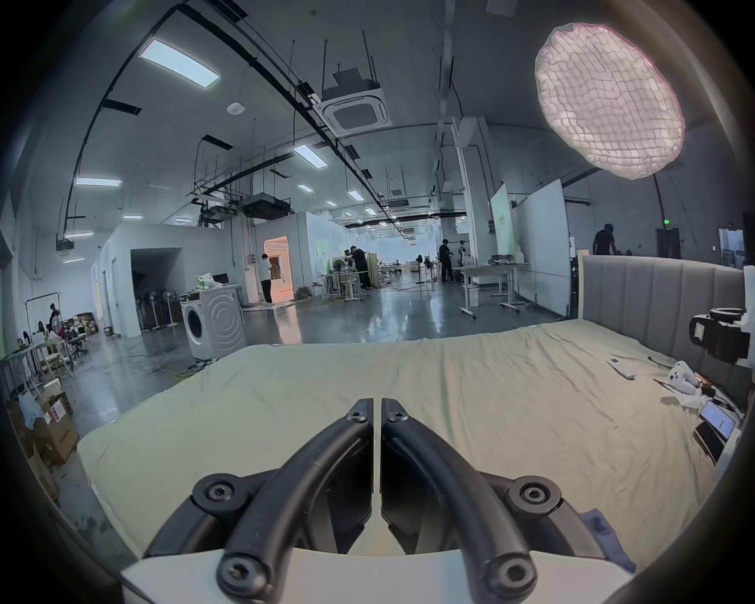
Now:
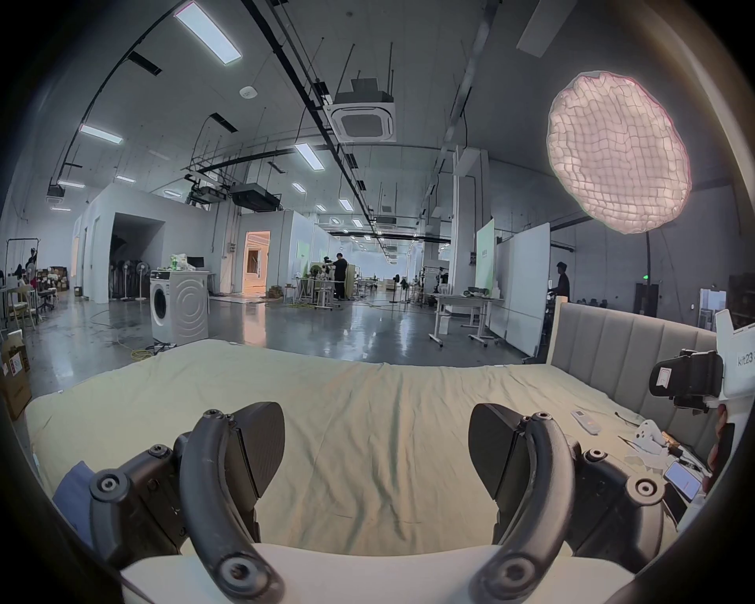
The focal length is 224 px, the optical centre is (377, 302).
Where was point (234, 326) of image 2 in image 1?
[270, 332]
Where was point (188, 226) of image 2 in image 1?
[205, 247]
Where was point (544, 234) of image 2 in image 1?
[557, 191]
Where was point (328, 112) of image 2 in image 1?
[318, 110]
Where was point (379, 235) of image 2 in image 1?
[394, 219]
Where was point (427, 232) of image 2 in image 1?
[441, 208]
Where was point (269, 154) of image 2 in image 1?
[269, 162]
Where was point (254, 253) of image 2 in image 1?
[274, 259]
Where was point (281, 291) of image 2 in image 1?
[308, 291]
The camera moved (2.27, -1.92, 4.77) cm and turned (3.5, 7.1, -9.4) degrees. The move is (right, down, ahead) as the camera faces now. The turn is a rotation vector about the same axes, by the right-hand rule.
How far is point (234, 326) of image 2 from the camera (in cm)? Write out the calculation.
Match in image 1: (270, 332)
Lens distortion: too large to triangulate
Depth by eye: about 328.6 cm
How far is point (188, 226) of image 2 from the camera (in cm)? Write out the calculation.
Match in image 1: (205, 247)
Lens distortion: too large to triangulate
Depth by eye: about 513.7 cm
